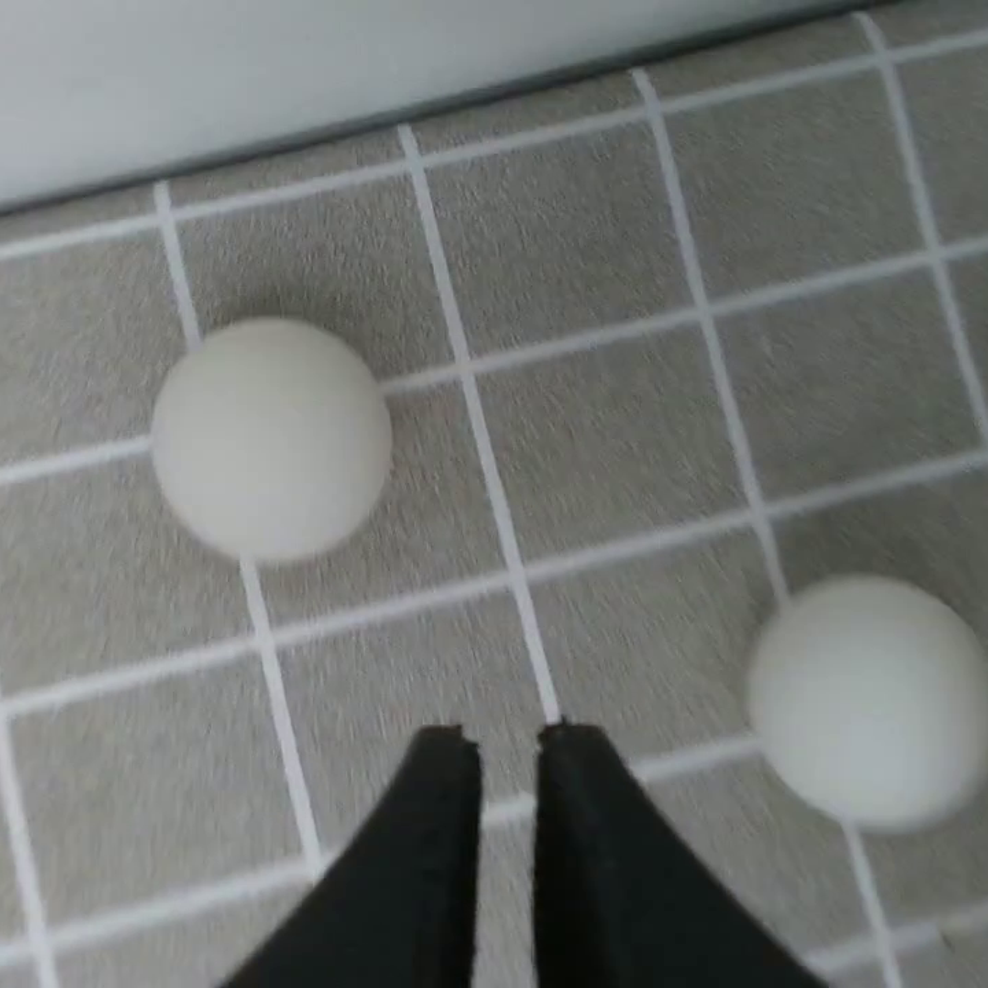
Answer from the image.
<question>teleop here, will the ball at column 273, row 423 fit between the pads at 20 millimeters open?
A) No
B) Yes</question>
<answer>A</answer>
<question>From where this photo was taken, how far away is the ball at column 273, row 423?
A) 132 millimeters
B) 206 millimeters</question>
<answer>B</answer>
